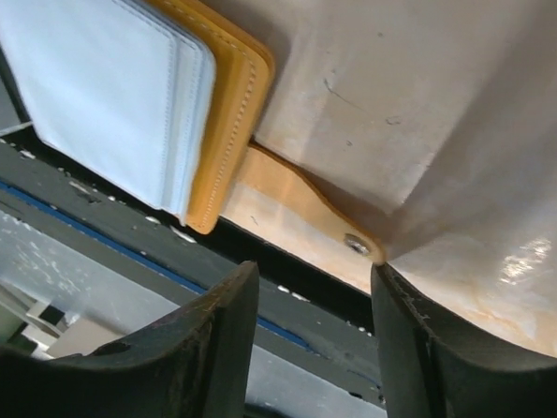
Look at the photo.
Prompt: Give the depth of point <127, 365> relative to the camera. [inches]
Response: approx. 2.2 inches

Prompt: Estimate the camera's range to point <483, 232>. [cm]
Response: approx. 11.1 centimetres

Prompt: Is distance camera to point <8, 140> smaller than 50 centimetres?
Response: yes

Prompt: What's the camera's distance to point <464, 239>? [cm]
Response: approx. 11.7 centimetres

